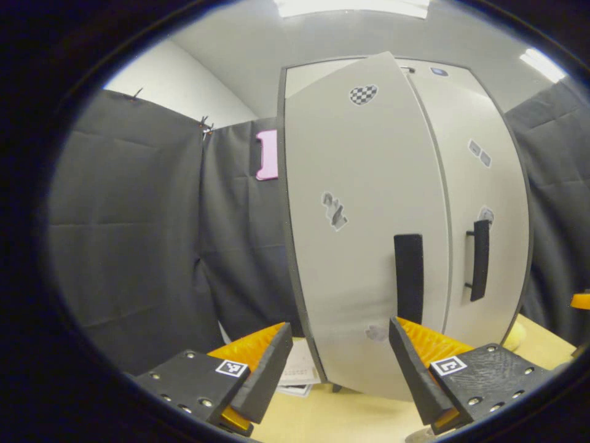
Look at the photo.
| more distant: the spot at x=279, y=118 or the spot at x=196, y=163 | The spot at x=196, y=163 |
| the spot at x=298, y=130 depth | 367 mm |
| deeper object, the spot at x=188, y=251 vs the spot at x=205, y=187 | The spot at x=205, y=187 |
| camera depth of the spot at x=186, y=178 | 967 mm |
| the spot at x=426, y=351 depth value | 68 mm |
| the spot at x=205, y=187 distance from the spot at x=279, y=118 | 801 mm |
